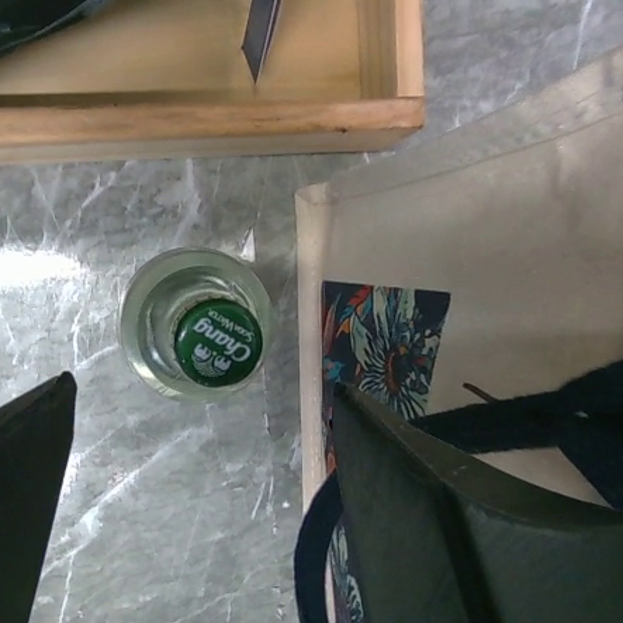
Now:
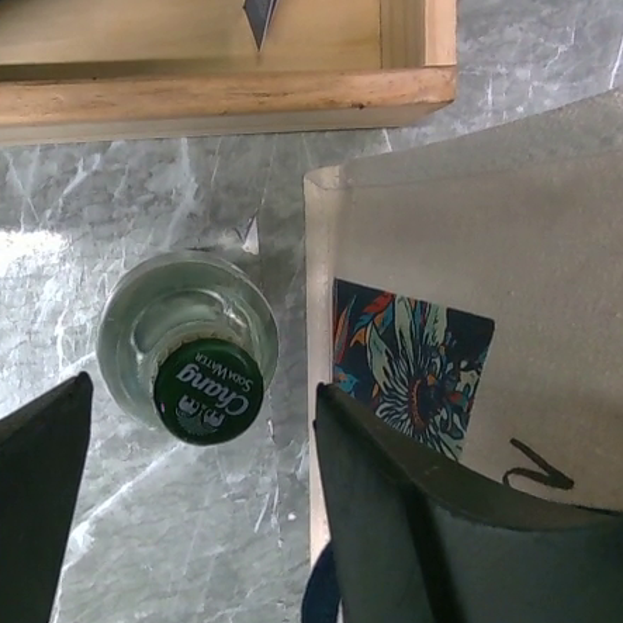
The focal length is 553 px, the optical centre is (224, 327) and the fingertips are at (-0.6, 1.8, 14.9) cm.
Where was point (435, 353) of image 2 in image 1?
[405, 328]
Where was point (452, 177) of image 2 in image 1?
[415, 181]
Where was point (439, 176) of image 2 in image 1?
[405, 181]
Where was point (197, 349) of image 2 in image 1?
[209, 307]
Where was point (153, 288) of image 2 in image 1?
[165, 278]
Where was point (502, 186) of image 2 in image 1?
[452, 183]
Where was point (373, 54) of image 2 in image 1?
[354, 88]
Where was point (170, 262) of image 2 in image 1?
[178, 255]
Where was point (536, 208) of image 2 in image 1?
[477, 198]
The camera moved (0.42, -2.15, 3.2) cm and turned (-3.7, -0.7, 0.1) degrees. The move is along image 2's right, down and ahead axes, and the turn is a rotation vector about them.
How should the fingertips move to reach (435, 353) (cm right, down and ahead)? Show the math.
Match in image 1: (405, 328)
Lens distortion: small
Without the rotation = (405, 328) rotated by (3.7, 0.7, -0.1) degrees = (413, 292)
Shift in y = 292 - 353 = -61 px
Pixels from centre = 292 - 327 = -35 px
Depth = (focal length · move down - pixels from centre · move ahead) / shift = (553 · (-2.15) - (-35) · 3.2) / (-61) = (-1188.95 - (-112)) / (-61) = -1076.95 / (-61) = 17.7 cm
Right of the camera = (x - centre x) · depth / focal length = (435 - 224) · 17.7 / 553 = 6.8 cm
Down from the camera = (y - centre y) · depth / focal length = (353 - 327) · 17.7 / 553 = 0.8 cm
Offset = (right, down, depth) - fingertips = (6.8, 0.8, 17.7) - (-0.6, 1.8, 14.9) = (7.4, -1.0, 2.8) cm
Between the fingers? no
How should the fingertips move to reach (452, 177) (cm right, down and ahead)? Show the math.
Match in image 1: (415, 181)
Lens distortion: small
Without the rotation = (415, 181) rotated by (3.7, 0.7, -0.1) degrees = (426, 141)
Shift in y = 141 - 177 = -36 px
Pixels from centre = 141 - 327 = -186 px
Depth = (focal length · move down - pixels from centre · move ahead) / shift = (553 · (-2.15) - (-186) · 3.2) / (-36) = (-1188.95 - (-595.2)) / (-36) = -593.75 / (-36) = 16.5 cm
Right of the camera = (x - centre x) · depth / focal length = (452 - 224) · 16.5 / 553 = 6.8 cm
Down from the camera = (y - centre y) · depth / focal length = (177 - 327) · 16.5 / 553 = -4.5 cm
Offset = (right, down, depth) - fingertips = (6.8, -4.5, 16.5) - (-0.6, 1.8, 14.9) = (7.4, -6.3, 1.6) cm
Between the fingers? no
